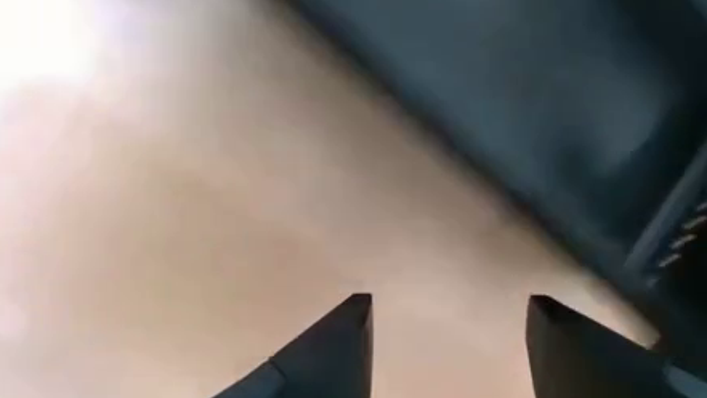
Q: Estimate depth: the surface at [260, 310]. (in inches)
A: 6.3in
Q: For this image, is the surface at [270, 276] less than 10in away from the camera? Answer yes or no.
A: yes
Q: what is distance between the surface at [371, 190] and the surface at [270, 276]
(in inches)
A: 1.6in
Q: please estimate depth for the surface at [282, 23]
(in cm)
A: 15.4cm
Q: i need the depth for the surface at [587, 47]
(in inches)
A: 6.9in
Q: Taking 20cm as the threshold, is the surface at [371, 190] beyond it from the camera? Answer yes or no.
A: no
